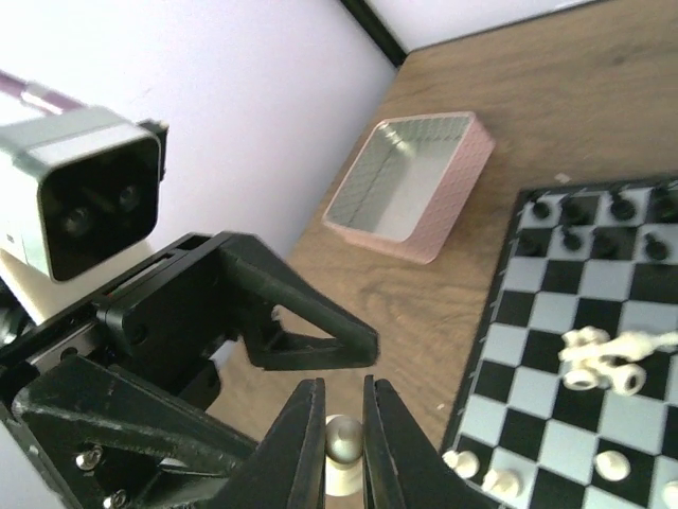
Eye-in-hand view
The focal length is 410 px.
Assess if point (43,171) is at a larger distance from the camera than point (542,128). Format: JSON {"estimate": false}
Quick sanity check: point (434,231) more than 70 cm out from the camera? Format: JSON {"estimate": false}
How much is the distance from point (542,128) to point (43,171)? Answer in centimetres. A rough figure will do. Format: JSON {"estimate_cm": 46}
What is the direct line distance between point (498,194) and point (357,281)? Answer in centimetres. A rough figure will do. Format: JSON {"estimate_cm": 20}
